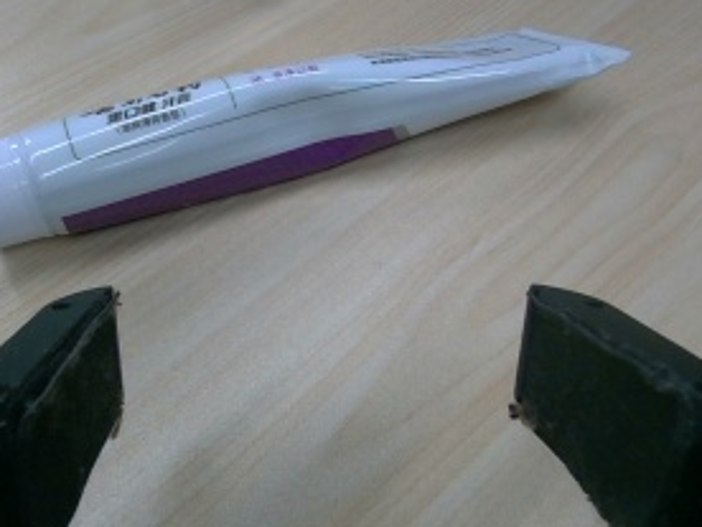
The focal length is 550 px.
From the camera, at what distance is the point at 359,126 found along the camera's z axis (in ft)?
0.537

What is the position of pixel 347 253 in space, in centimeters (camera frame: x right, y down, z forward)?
(-0.2, -0.3, 15.7)

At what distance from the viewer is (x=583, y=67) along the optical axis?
0.181m

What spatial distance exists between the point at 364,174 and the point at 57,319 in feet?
0.372

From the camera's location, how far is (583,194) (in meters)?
0.179

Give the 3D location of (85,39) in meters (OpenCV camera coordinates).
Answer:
(-0.101, -0.085, 0.199)

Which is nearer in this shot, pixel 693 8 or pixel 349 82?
pixel 349 82

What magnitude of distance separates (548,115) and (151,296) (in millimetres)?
144

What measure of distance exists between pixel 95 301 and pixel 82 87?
0.132 meters

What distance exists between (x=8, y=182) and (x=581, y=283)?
153 millimetres

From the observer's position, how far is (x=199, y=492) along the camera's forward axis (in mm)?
117

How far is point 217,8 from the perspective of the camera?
21.6 centimetres

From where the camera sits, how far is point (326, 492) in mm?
121

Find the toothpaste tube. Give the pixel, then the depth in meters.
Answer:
(273,131), 0.153 meters

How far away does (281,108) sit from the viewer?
152 mm

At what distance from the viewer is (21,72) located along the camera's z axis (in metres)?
0.186

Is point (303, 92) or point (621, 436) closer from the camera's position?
point (621, 436)

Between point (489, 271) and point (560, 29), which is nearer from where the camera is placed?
point (489, 271)
